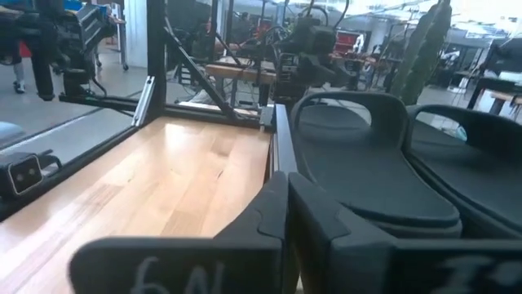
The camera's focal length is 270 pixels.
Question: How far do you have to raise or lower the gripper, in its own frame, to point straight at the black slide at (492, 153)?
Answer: Down by 1.3 inches.

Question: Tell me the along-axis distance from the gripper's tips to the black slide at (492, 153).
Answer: 4.9 inches.

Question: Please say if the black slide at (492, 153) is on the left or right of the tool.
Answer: Right.

